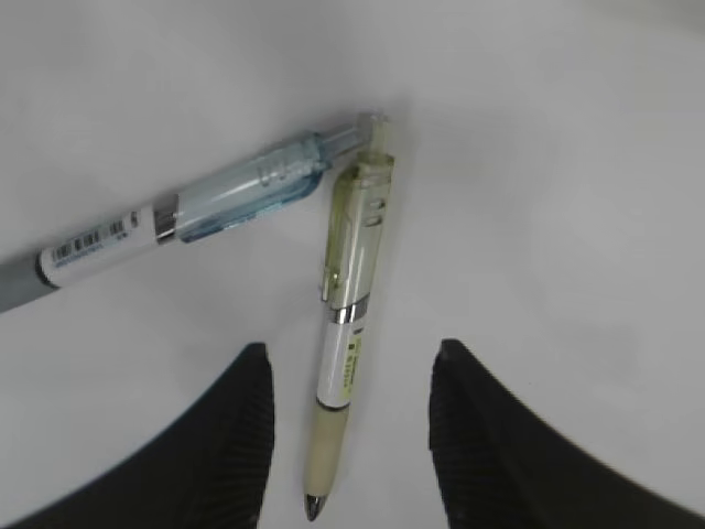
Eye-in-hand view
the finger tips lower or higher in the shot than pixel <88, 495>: Higher
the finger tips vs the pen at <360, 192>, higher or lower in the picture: Lower
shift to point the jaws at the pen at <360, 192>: Right 0.00 m, then up 0.02 m
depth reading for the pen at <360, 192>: 0.15 m
